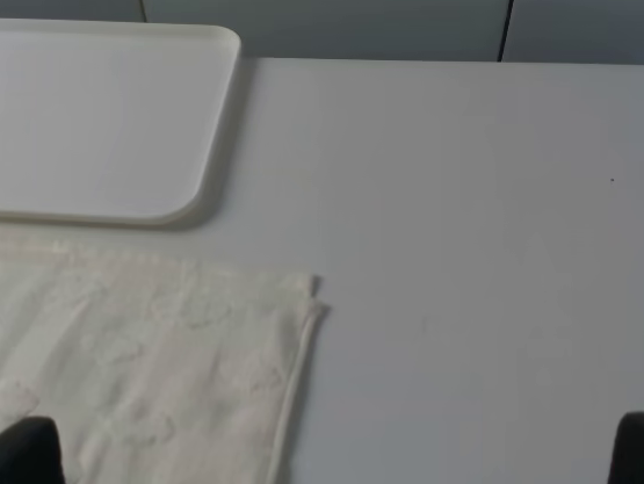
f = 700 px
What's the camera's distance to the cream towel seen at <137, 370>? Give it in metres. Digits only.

0.403

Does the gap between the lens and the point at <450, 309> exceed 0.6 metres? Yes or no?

no

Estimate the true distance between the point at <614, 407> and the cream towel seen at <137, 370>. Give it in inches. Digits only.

10.6

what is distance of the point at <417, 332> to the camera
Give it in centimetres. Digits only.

42.7

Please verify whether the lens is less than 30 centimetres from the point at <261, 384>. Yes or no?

no

